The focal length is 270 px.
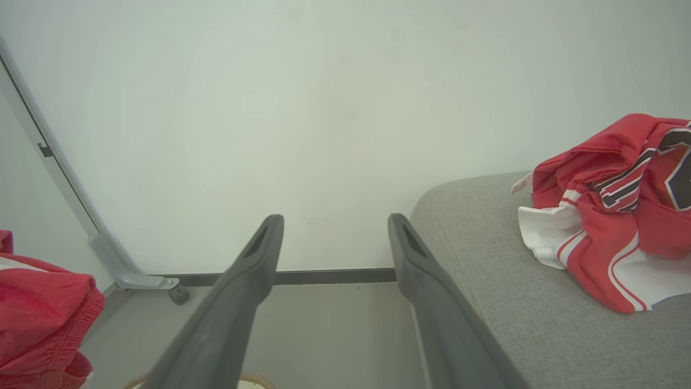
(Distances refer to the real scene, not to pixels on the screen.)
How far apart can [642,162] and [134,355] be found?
3.252 ft

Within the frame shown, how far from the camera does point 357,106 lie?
53.5cm

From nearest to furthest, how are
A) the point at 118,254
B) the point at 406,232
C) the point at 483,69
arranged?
the point at 406,232, the point at 483,69, the point at 118,254

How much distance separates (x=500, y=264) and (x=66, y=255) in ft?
3.277

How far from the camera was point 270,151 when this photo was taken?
0.600m

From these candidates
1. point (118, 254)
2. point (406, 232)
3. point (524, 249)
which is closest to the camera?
point (406, 232)

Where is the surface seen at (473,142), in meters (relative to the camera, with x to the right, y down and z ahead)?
(0.261, -0.148, 0.547)

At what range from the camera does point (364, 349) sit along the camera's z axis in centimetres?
60.1

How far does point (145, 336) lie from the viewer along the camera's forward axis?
692 mm

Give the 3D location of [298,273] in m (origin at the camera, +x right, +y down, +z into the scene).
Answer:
(-0.145, 0.177, 0.778)

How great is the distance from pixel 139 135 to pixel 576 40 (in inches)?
36.05

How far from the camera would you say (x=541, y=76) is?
476mm

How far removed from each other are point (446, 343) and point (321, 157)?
56.3cm

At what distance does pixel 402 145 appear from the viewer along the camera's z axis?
56.6 centimetres

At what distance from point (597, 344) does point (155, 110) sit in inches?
31.87

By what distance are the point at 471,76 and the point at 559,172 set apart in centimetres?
28.9

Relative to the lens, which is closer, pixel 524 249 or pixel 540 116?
pixel 524 249

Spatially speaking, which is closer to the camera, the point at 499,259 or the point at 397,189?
the point at 499,259

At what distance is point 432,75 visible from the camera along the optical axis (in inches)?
19.49

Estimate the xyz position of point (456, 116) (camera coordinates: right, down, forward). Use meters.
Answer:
(0.218, -0.194, 0.526)

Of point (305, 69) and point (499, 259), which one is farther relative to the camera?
point (305, 69)

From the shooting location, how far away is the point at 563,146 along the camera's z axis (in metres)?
0.530

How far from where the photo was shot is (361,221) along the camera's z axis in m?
0.670
